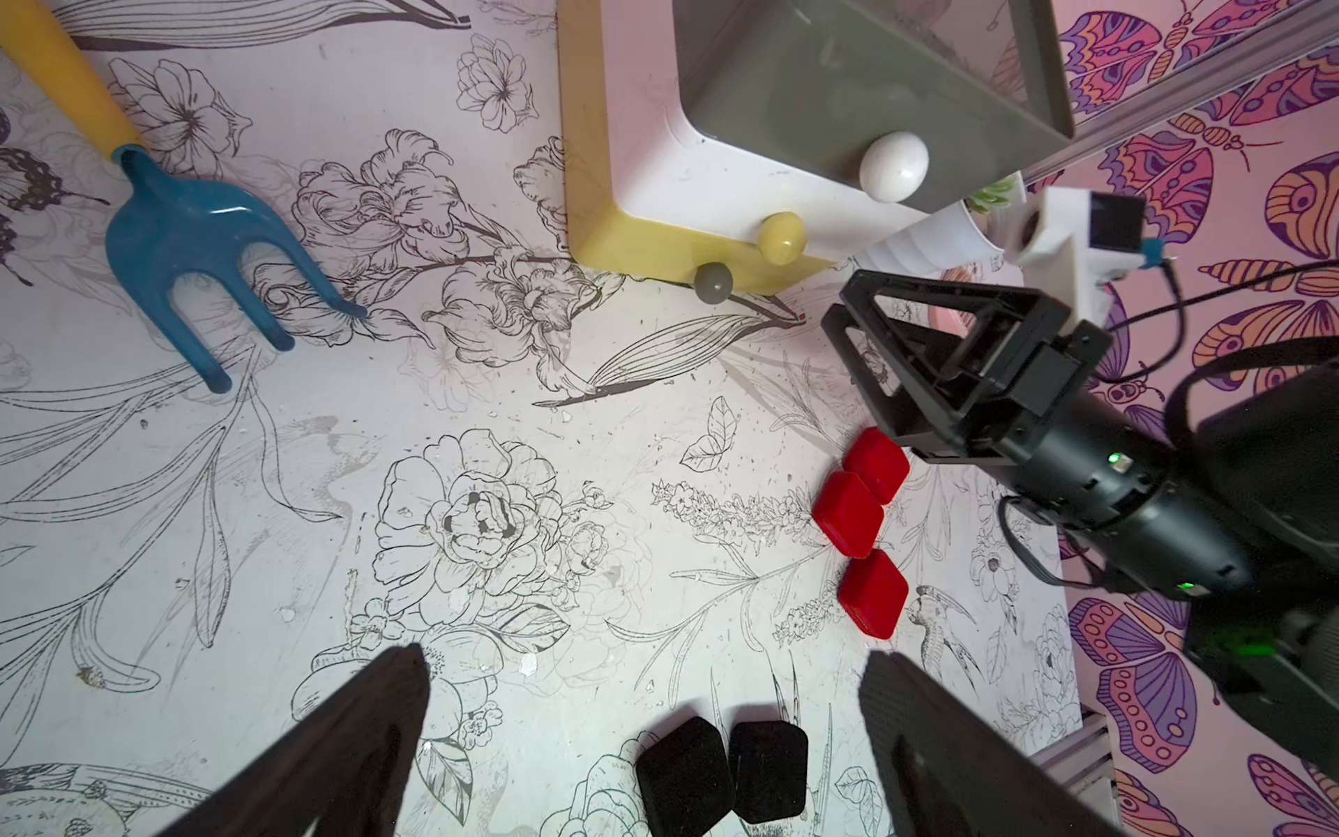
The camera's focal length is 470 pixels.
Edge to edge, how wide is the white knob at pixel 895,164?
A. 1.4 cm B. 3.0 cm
B. 3.0 cm
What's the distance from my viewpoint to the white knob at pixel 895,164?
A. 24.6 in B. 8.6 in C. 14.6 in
B. 8.6 in
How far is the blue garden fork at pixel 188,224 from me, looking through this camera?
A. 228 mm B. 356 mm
A. 228 mm
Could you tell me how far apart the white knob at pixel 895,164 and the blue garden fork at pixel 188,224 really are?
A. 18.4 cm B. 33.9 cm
B. 33.9 cm
